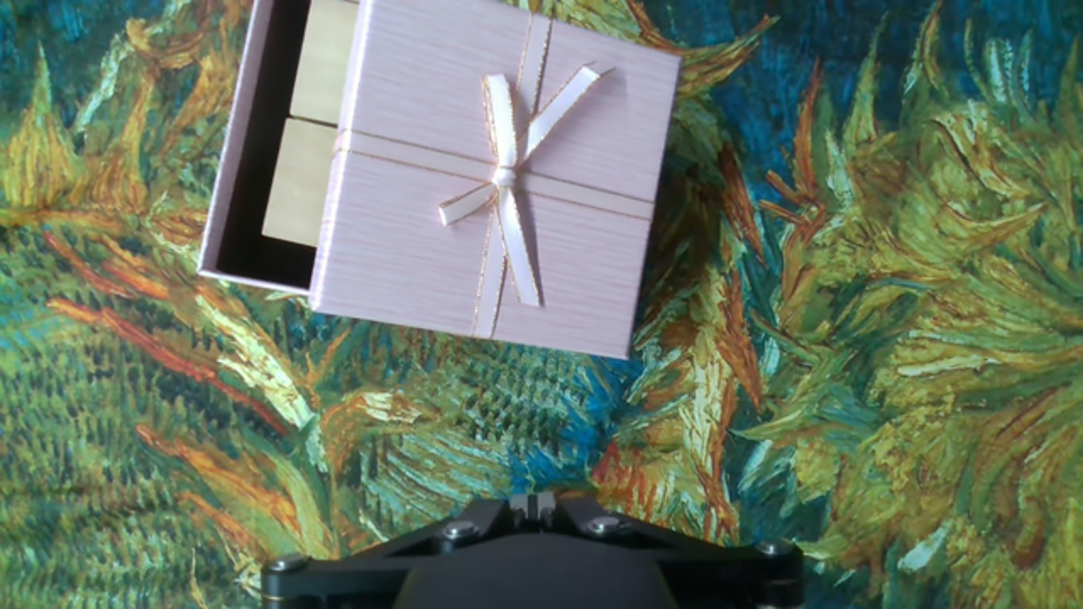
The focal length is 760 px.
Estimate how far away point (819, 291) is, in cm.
42.6
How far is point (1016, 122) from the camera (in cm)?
42.9
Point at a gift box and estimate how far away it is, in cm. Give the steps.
Location: (494, 141)
Endpoints: (231, 124), (652, 200)
Apparent size = sqrt((652 - 231)^2 + (200 - 124)^2) = 428 px
True size: about 20.3 cm
Distance from the camera = focal length * true size / apparent size = 760 * 20.3 / 428 = 36.0 cm
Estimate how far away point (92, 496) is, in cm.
41.8
